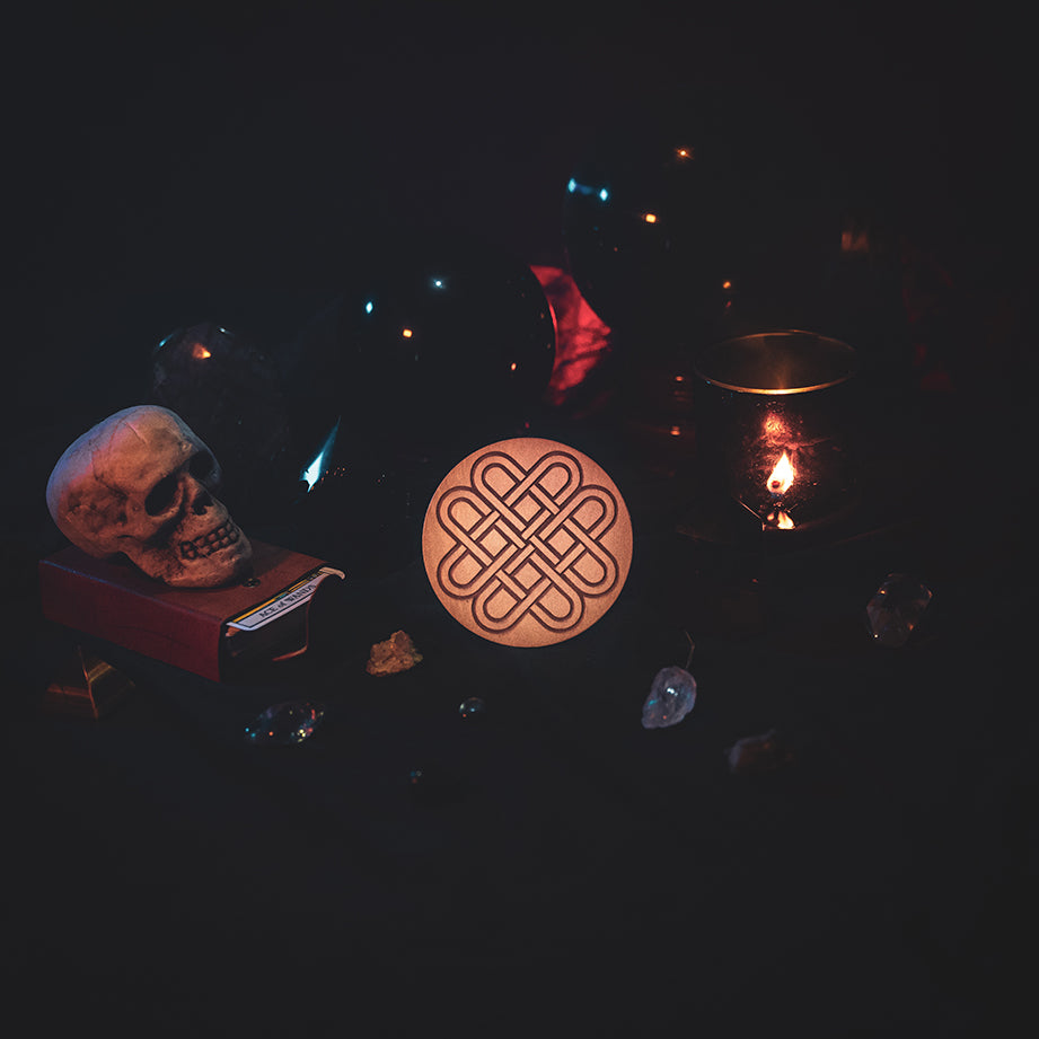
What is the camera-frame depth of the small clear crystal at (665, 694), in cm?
63.2
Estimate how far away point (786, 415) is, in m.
0.72
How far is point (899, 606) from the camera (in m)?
0.67
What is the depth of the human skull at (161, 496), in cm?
67.5
